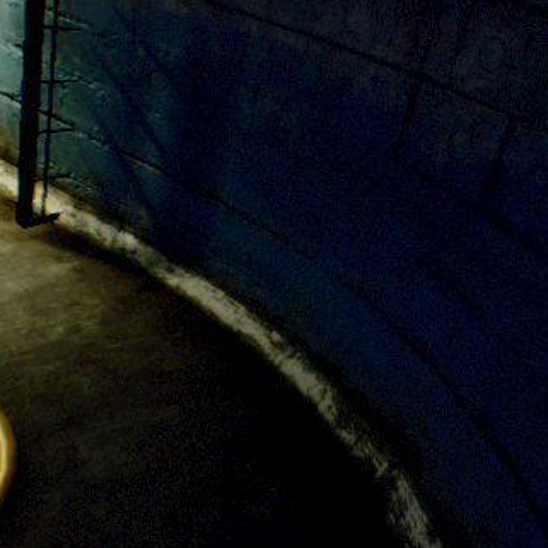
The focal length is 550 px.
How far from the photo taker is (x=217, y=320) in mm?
3140

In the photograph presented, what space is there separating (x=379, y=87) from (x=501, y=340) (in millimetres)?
1111

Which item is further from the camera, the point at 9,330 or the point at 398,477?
the point at 9,330

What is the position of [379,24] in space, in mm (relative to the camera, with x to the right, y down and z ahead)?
(428, -1010, 2075)

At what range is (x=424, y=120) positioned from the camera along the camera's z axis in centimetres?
198

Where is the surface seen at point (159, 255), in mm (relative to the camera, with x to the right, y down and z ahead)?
(-645, -130, 3428)

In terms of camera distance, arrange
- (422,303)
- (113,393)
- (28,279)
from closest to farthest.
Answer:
1. (422,303)
2. (113,393)
3. (28,279)

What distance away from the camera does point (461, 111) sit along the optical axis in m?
1.81

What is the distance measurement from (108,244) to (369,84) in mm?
2077

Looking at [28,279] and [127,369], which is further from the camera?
[28,279]

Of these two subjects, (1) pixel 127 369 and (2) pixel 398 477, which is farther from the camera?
(1) pixel 127 369

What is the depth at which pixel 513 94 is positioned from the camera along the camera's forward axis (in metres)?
1.62

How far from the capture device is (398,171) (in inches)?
84.0

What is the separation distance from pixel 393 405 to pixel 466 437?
45 centimetres

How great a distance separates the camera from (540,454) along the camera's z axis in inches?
61.0

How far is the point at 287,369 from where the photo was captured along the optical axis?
2.81 metres

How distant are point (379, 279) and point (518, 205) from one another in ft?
2.56

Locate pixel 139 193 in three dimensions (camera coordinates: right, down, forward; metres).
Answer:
(-0.77, -0.50, 3.43)

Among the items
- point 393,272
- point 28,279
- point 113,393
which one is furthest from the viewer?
point 28,279

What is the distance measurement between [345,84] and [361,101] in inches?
4.7

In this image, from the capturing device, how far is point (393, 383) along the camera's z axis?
2.29 metres

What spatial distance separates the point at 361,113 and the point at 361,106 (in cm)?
3

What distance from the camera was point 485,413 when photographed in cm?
179
